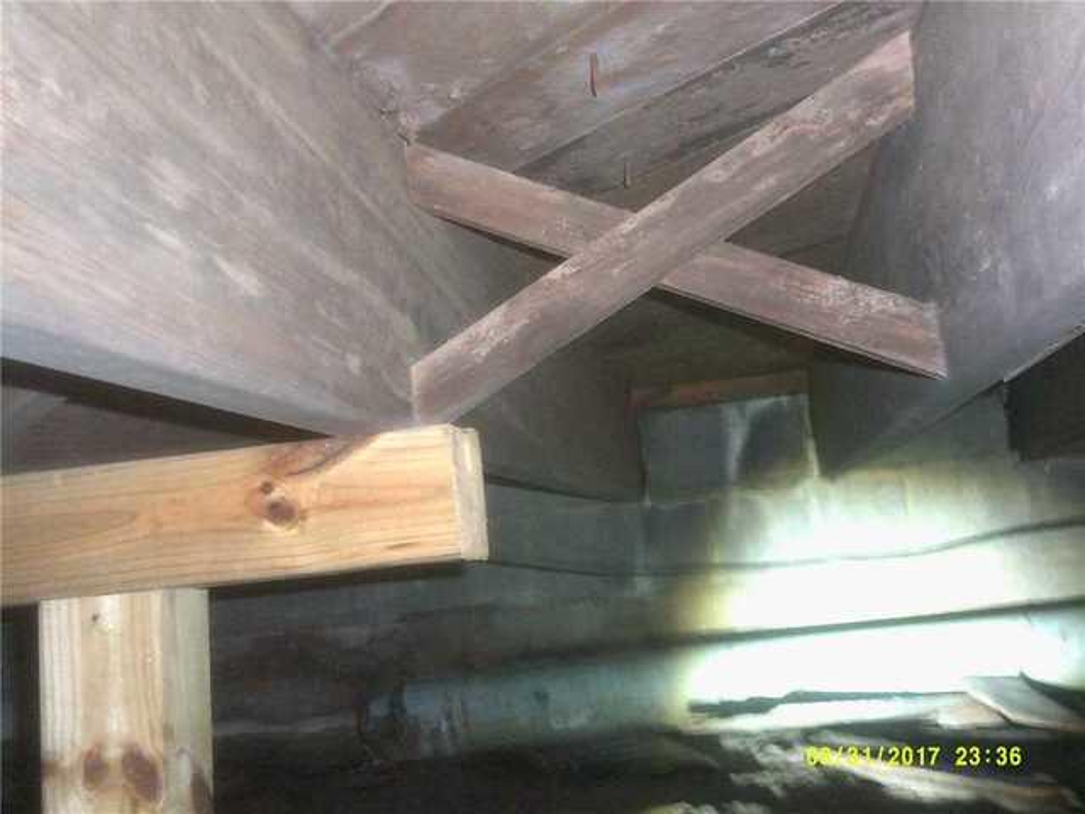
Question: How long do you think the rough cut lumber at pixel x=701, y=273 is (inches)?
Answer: It comes to about 16.8 in.

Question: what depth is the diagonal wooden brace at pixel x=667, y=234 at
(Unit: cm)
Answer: It's 83.6 cm away.

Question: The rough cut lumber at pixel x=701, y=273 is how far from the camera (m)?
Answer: The camera is 0.957 m from the rough cut lumber at pixel x=701, y=273.

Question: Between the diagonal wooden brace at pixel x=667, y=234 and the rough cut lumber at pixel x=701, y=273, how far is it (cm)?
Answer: About 12.8 cm.

